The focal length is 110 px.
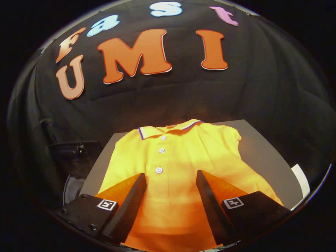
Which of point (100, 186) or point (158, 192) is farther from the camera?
point (100, 186)

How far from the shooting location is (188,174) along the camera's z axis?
146mm

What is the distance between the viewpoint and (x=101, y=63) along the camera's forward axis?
46.9 cm

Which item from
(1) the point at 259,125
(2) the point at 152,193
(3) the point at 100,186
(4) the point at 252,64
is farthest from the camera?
(1) the point at 259,125

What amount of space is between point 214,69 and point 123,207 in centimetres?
69.2

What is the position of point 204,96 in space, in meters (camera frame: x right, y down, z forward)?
(0.205, -0.191, 0.608)

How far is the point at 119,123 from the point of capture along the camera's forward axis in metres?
0.68

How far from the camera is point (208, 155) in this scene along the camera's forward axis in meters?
0.17

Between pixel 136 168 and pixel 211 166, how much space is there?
0.379 ft

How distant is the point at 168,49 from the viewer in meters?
0.46

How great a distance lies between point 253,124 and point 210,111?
424 mm

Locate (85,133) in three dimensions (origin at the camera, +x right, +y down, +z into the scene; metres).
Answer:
(-0.647, 0.055, 0.725)

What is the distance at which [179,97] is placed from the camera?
606mm

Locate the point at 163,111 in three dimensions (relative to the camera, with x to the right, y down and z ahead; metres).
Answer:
(-0.023, -0.099, 0.644)

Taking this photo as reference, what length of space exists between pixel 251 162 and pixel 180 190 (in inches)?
5.49

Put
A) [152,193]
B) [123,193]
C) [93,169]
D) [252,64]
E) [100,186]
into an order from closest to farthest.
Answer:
[123,193] < [152,193] < [100,186] < [93,169] < [252,64]

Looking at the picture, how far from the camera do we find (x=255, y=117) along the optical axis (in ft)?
2.25

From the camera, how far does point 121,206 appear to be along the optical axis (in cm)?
6.5

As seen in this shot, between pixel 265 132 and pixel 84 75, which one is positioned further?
pixel 265 132

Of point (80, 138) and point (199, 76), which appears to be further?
point (80, 138)

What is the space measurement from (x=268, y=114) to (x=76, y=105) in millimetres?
1447

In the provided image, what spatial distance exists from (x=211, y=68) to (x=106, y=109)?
26.15 inches

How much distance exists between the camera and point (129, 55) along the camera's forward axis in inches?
18.33
